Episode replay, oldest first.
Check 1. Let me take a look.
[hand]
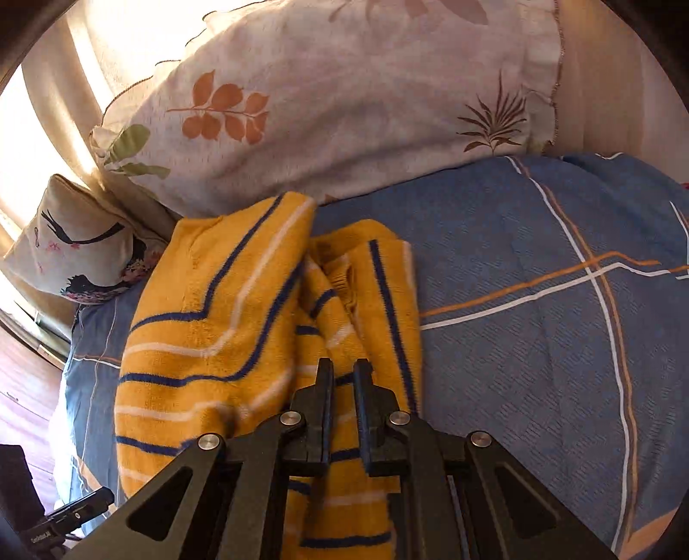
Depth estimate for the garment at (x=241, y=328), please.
13.3 cm
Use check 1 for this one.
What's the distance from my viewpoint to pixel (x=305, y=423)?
7.7 cm
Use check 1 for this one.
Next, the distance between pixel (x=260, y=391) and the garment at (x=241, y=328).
3.6 cm
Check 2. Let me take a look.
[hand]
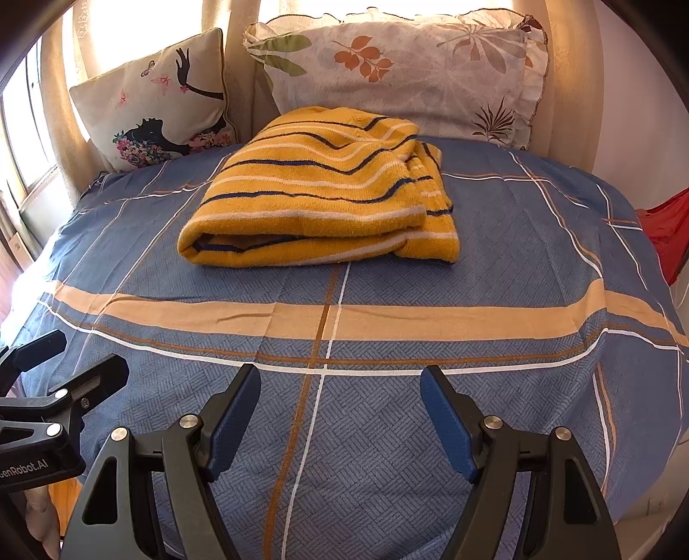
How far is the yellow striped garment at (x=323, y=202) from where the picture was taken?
16.9 cm
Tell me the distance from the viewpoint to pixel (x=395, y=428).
11.8 cm
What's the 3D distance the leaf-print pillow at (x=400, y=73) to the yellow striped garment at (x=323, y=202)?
29.7 cm
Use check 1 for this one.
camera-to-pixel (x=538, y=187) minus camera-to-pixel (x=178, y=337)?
2.3 cm
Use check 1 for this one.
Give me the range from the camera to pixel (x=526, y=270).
13.9 cm
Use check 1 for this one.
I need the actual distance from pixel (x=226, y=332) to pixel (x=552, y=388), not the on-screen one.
18.0 cm
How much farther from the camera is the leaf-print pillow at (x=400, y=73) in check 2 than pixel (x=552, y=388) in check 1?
17.4 cm
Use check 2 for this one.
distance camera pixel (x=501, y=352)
13.7 cm
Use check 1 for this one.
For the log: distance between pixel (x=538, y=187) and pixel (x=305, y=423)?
22.9 cm
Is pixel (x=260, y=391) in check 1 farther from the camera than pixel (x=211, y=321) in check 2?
No
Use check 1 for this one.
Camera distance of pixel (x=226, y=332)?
13.3 cm
